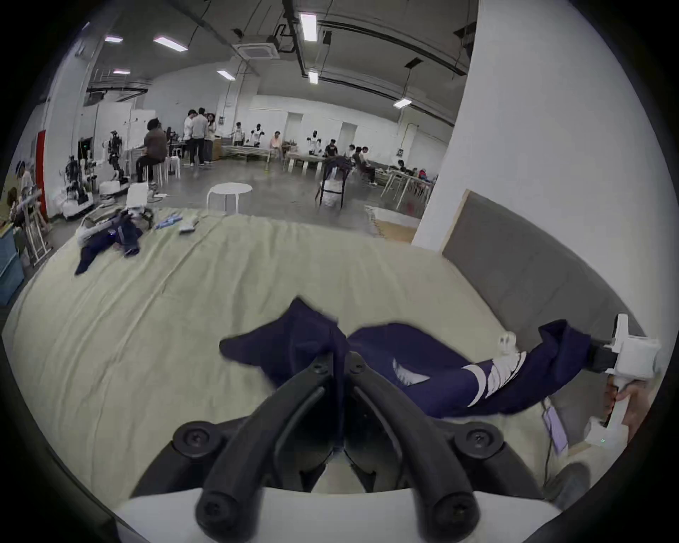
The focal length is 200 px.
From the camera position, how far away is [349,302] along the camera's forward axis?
19.36 inches

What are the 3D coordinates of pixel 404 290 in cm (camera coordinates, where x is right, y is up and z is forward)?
(19.7, -5.7, 59.6)

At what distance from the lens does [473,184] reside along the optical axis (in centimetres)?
88.3

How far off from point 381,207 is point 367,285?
3531 mm

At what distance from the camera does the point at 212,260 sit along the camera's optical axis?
1.603 ft

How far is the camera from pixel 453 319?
20.97 inches

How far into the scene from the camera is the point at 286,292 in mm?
468

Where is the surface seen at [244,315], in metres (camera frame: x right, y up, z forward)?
(-0.196, -0.089, 0.376)

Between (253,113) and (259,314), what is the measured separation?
752.4 cm

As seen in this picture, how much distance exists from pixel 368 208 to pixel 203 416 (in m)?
3.396

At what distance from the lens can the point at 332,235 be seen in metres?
0.807

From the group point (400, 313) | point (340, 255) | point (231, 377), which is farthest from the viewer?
point (340, 255)

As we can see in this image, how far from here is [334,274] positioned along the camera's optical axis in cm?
57.9

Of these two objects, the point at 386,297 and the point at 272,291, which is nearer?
the point at 272,291

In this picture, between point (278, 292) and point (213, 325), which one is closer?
point (213, 325)

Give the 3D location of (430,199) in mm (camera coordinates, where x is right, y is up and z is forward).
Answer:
(653, 523, 1296)

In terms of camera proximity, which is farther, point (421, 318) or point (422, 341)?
point (421, 318)

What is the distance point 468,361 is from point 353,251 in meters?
0.519

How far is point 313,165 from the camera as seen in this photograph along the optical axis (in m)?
6.080

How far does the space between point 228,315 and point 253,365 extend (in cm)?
12.9

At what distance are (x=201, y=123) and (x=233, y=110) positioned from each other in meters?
2.017

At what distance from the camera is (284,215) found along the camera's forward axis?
226.8 cm

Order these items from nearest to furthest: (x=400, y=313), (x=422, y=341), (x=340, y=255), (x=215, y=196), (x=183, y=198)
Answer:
1. (x=422, y=341)
2. (x=400, y=313)
3. (x=340, y=255)
4. (x=215, y=196)
5. (x=183, y=198)
